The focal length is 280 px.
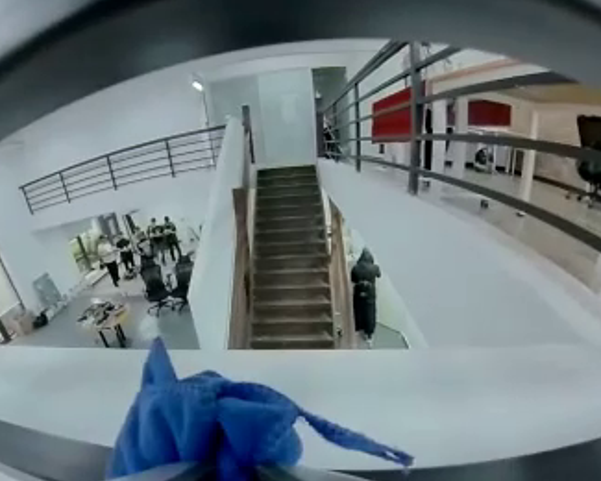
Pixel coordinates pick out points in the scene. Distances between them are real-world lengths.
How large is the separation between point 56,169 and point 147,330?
499.6 centimetres

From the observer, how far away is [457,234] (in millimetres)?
1052

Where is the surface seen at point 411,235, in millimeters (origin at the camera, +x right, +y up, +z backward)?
(564, 37, -1461)

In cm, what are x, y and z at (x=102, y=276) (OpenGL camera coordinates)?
(-672.6, -91.3, -804.6)

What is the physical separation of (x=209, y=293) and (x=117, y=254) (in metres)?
7.77

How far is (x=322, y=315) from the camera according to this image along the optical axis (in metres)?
3.94

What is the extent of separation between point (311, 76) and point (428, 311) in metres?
7.35

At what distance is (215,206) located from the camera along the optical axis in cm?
313.0

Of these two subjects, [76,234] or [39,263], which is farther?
[76,234]

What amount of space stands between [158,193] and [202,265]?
14.342 feet

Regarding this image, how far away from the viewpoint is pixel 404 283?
1.47m

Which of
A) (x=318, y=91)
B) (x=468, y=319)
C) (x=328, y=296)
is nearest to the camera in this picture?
(x=468, y=319)

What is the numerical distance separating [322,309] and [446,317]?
3067mm

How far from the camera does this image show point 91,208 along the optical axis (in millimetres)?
5875

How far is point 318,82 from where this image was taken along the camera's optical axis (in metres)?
7.22

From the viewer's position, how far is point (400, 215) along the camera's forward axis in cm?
164.5

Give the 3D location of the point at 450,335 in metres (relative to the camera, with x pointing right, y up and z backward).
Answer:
(0.561, -0.315, -0.961)

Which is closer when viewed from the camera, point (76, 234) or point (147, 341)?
point (147, 341)

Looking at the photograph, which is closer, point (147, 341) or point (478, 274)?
point (478, 274)

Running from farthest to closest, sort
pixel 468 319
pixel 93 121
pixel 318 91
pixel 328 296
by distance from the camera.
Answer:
pixel 318 91 > pixel 93 121 > pixel 328 296 > pixel 468 319

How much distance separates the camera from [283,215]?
5.10 meters

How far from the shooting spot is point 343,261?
372.3cm

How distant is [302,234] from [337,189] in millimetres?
1292
